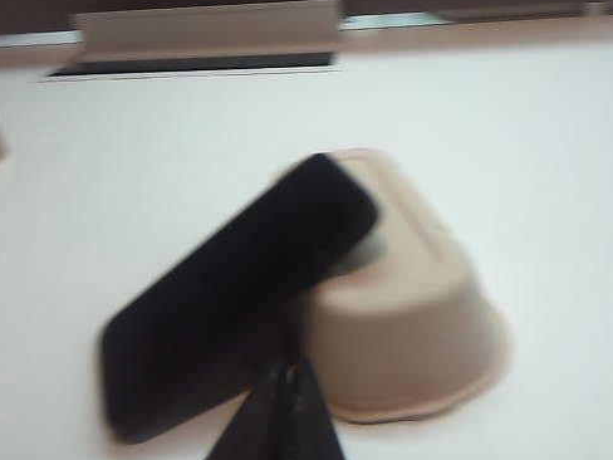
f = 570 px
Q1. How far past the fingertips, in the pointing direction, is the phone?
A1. approx. 5.5 inches

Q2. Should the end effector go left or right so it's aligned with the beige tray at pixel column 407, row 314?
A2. right

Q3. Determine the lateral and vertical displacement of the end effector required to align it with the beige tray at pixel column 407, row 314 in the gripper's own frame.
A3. 1.4 inches right and 4.6 inches down

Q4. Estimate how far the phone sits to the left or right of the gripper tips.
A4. 1.9 inches left

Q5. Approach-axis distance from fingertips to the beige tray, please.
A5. approx. 5.0 inches

